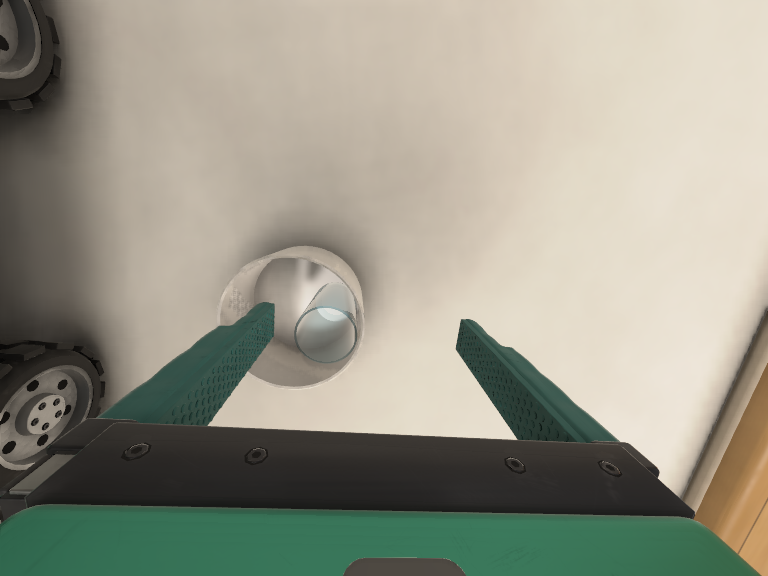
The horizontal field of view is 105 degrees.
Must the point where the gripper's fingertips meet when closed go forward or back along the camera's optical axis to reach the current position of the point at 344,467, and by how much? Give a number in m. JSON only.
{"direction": "back", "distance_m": 0.144}

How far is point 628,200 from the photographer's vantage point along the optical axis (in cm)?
28.7

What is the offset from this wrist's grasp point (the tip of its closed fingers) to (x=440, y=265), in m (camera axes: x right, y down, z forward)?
(0.067, -0.050, 0.084)

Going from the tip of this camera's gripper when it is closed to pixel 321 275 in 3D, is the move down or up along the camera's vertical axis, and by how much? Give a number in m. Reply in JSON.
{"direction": "up", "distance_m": 0.039}

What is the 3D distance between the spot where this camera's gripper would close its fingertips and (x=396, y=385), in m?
0.14

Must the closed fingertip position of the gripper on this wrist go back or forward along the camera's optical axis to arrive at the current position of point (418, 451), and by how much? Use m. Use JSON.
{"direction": "back", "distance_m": 0.137}

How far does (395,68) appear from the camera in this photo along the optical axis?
24.5 centimetres

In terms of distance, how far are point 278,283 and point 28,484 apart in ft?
0.73

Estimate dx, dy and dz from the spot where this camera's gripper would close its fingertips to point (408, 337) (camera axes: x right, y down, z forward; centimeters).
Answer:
(3.6, 2.4, 10.1)

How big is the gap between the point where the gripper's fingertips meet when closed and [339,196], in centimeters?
13.0

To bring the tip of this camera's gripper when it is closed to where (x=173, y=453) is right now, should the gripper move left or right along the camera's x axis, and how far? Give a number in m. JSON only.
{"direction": "left", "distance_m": 0.033}

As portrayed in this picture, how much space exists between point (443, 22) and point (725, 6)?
0.24 metres

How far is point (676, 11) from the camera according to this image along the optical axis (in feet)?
0.82

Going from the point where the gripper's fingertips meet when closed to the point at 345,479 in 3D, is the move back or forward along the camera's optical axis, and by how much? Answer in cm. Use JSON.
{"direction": "back", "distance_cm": 14.6}

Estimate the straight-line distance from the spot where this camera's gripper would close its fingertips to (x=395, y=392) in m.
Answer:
0.15

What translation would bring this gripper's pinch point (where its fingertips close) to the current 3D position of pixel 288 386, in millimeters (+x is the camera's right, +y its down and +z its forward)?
(-66, 51, 28)

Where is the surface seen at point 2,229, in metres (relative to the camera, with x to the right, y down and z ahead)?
(-0.331, -0.051, 0.255)

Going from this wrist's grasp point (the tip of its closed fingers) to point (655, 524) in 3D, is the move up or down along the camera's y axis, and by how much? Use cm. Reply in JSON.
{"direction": "down", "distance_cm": 1.9}

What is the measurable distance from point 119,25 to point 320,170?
0.587 ft

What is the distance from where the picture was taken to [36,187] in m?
0.25
